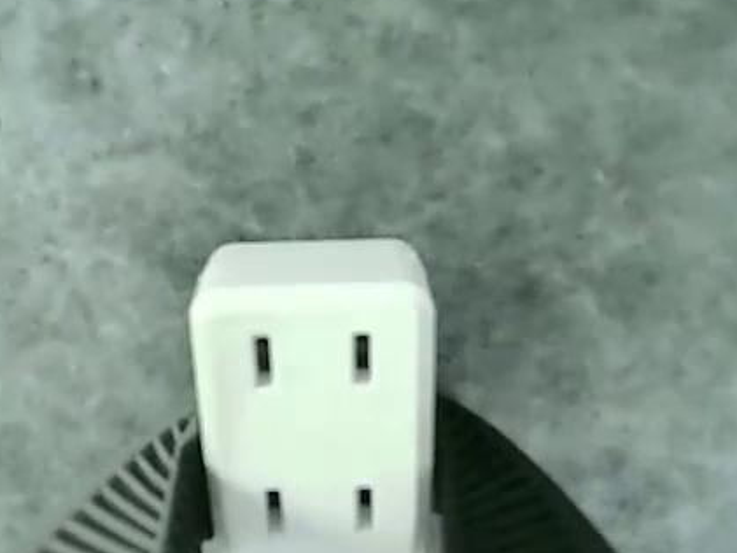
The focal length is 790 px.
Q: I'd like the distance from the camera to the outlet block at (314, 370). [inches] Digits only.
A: 3.5
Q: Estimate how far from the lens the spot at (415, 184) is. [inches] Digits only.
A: 4.0
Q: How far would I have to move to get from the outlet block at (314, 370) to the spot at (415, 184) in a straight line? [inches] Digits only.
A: 1.1
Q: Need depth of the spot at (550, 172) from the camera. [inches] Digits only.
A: 4.0
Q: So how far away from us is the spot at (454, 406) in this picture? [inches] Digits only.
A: 4.4
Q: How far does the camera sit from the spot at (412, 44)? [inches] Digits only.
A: 3.8
